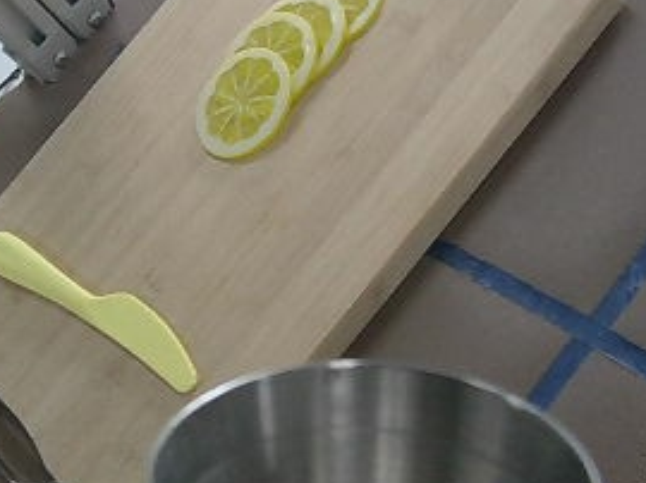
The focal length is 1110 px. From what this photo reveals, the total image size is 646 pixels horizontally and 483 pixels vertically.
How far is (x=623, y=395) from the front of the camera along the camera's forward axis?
416 mm

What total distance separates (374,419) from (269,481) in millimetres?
20

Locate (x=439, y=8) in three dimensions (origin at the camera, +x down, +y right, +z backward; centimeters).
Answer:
(-11.0, 5.5, -53.1)

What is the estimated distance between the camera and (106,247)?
1.814 feet

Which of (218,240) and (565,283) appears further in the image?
(218,240)

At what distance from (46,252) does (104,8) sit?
172mm

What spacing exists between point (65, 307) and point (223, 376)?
104 millimetres

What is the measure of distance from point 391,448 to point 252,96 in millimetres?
380

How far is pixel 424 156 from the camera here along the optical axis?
49.3 cm

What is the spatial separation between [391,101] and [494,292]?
10.9 centimetres

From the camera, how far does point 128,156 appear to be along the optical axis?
57.9 cm

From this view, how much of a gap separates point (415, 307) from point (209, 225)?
113mm

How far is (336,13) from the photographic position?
1.805ft

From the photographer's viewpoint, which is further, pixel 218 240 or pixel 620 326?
pixel 218 240

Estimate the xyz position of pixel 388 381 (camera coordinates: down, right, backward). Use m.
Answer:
(0.023, 0.011, -0.184)

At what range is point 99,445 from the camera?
493mm

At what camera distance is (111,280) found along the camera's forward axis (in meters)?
0.540

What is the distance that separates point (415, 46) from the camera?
1.727 ft

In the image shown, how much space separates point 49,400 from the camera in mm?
519

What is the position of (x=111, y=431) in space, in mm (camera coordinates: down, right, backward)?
(85, -95, -494)

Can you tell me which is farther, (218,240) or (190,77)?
(190,77)

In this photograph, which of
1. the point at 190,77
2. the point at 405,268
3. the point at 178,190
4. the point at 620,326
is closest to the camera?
the point at 620,326

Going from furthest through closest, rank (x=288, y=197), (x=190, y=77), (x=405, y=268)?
1. (x=190, y=77)
2. (x=288, y=197)
3. (x=405, y=268)
